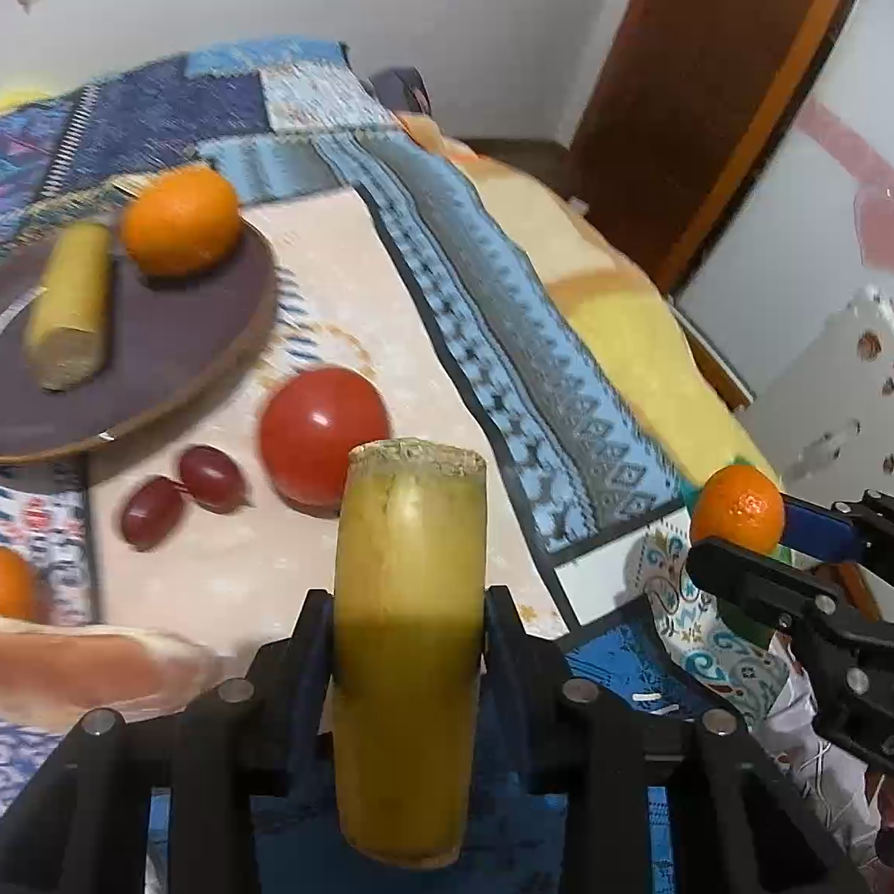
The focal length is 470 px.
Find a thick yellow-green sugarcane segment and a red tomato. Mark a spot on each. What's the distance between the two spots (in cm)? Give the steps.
Thick yellow-green sugarcane segment: pixel (65, 337), depth ≈ 14.5 cm
Red tomato: pixel (325, 409), depth ≈ 14.9 cm
Difference in the image plane ≈ 11.5 cm
Depth difference = 14.9 − 14.5 = 0.4 cm
Straight-line distance = √(difference in the image plane² + depth difference²) = √(11.5² + 0.4²) = 11.5 cm
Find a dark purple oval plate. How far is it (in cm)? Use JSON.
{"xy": [185, 333], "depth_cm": 19.1}
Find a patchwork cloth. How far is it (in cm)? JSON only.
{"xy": [445, 312], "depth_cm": 23.3}
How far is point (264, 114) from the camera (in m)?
0.330
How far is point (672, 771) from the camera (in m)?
0.062
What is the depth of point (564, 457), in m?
0.201
